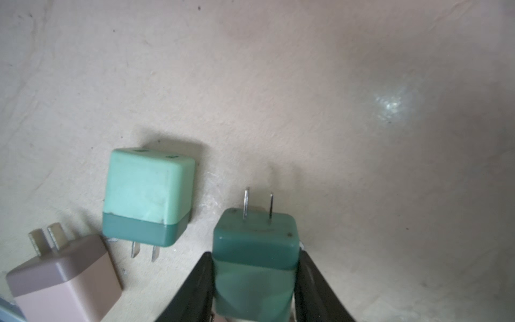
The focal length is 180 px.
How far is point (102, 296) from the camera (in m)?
0.114
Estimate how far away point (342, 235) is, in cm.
12.3
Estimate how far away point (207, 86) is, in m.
0.114
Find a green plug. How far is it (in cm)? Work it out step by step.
Position in the image: (256, 240)
Opposite edges: (213, 248), (298, 261)
Span in pixels = sqrt((298 - 213)^2 + (261 - 248)^2) = 86 px
Real span: about 3.9 cm
Depth = focal length * real span / span in pixels = 180 * 3.9 / 86 = 8.2 cm
